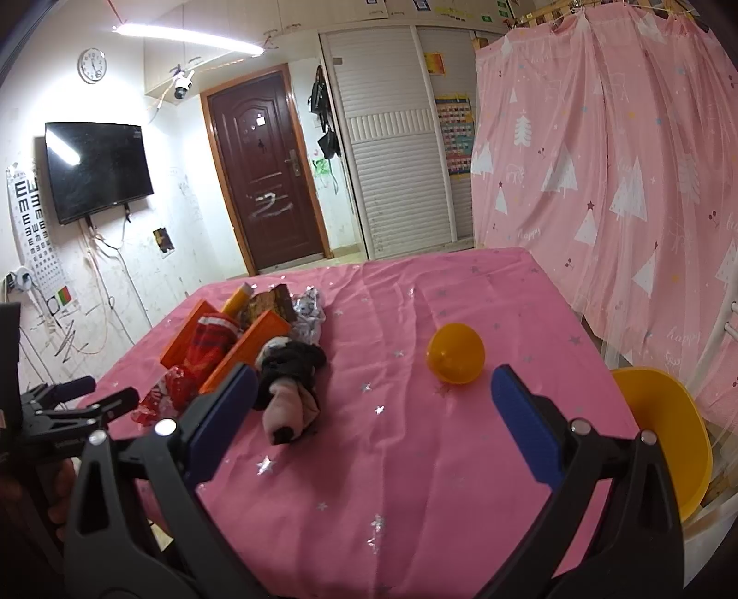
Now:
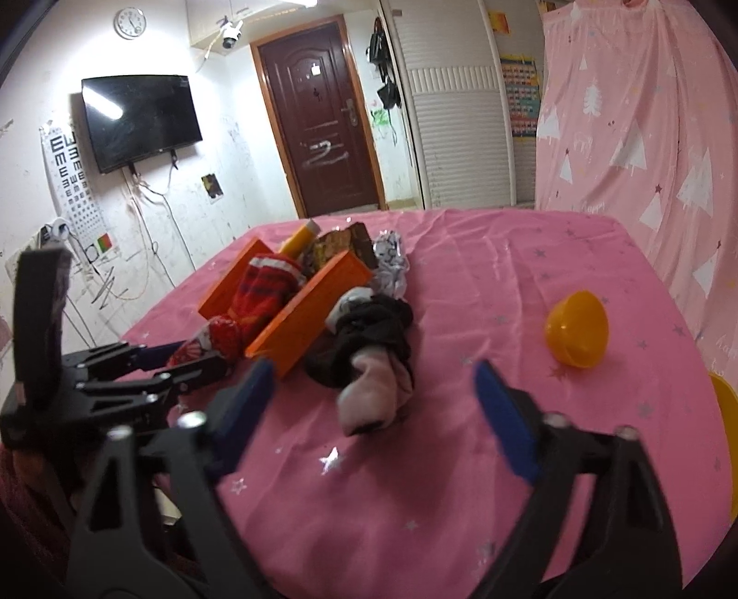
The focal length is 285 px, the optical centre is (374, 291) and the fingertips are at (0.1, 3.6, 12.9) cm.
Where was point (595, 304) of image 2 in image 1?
[469, 332]
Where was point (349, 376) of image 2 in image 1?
[269, 400]
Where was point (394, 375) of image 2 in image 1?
[299, 397]
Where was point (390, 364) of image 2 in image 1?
[297, 390]
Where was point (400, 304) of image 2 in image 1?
[311, 348]
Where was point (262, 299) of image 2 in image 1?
[209, 350]
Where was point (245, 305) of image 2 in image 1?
[197, 356]
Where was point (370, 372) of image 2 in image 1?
[279, 394]
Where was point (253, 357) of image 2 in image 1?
[205, 392]
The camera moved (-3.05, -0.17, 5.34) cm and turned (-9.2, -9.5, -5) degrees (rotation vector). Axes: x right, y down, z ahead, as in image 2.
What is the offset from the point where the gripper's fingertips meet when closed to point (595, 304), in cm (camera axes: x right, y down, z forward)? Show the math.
Match in image 1: (469, 332)
Lens distortion: too large to triangulate
Depth by eye ≈ 12.3 cm
Right of the camera ≈ 12.3 cm
Down from the camera ≈ 0.7 cm
Offset = (right, down, depth) - fingertips = (12.3, 0.7, 12.3) - (0.1, 3.6, 12.9) = (12.2, -2.9, -0.6) cm
If I closed now, would that point be between the fingertips? no
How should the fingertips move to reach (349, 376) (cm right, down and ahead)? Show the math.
Match in image 1: (269, 400)
Lens distortion: too large to triangulate
Depth by eye ≈ 12.4 cm
Right of the camera ≈ -1.1 cm
Down from the camera ≈ 3.9 cm
Offset = (right, down, depth) - fingertips = (-1.1, 3.9, 12.4) - (0.1, 3.6, 12.9) = (-1.2, 0.3, -0.5) cm
If I closed now, would that point be between the fingertips? yes
